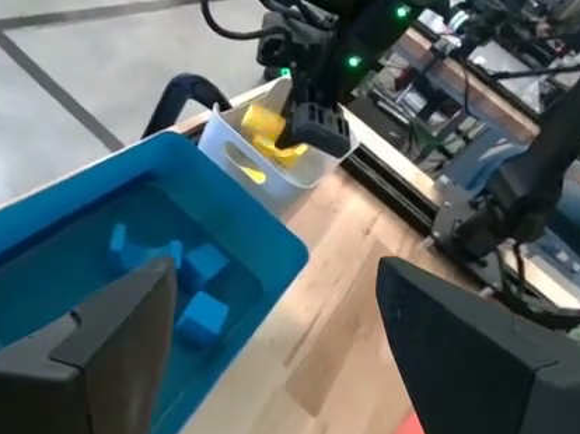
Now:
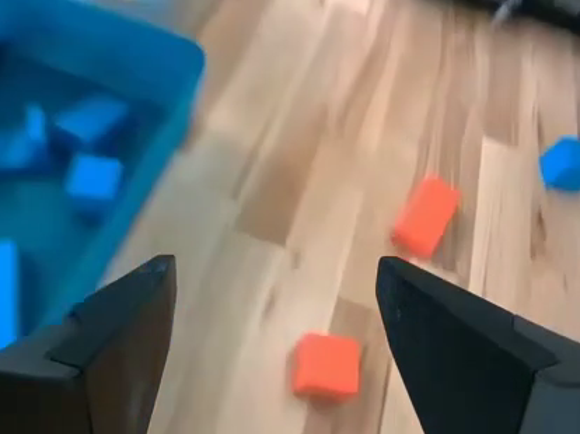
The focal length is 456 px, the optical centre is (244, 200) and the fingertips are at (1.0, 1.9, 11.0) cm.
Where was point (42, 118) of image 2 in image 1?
[181, 249]
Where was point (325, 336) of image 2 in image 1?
out of view
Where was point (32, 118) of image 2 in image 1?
[175, 247]
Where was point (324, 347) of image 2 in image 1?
out of view
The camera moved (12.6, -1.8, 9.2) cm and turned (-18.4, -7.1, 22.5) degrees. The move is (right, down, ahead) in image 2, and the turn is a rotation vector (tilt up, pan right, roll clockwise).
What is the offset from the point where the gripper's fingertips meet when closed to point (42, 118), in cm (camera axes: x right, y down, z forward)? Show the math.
Same point in image 1: (181, 249)
Lens distortion: small
Corrected for the turn = (181, 249) rotated by (18.4, 7.1, -22.5) degrees = (231, 114)
Shift in x = 231 - 42 = 189 px
Pixels from centre = 231 - 244 = -13 px
Depth = (focal length × move right - pixels from centre × move ahead) / shift = (456 × 12.6 - (-13) × 9.2) / 189 = (5745.6 - (-119.6)) / 189 = 5865.2 / 189 = 31.0 cm
Right of the camera = (x - centre x) × depth / focal length = (42 - 244) × 31.0 / 456 = -13.7 cm
Down from the camera = (y - centre y) × depth / focal length = (118 - 200) × 31.0 / 456 = -5.6 cm
From the fingertips = (right, down, depth) - fingertips = (-13.7, -5.6, 31.0) - (1.0, 1.9, 11.0) = (-14.7, -7.5, 20.0) cm
Between the fingers? no
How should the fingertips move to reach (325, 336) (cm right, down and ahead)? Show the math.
Same point in image 1: out of view, so can't triangulate
Depth ≈ 25.7 cm
Right of the camera = (x - centre x) × depth / focal length = (325 - 244) × 25.7 / 456 = 4.6 cm
Down from the camera = (y - centre y) × depth / focal length = (336 - 200) × 25.7 / 456 = 7.7 cm
From the fingertips = (right, down, depth) - fingertips = (4.6, 7.7, 25.7) - (1.0, 1.9, 11.0) = (3.6, 5.8, 14.7) cm
Between the fingers? no
